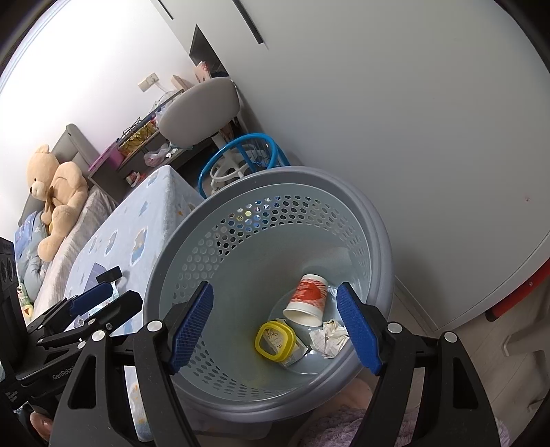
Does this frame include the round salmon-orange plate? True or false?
false
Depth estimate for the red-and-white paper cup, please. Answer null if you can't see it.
340 mm
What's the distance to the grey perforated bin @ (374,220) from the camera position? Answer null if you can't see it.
148 mm
